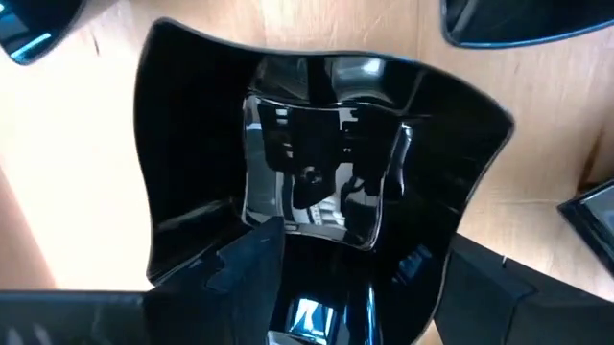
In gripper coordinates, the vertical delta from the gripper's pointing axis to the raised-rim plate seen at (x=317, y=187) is 1 centimeter up.
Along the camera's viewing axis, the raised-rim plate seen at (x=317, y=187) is 12 centimeters out.
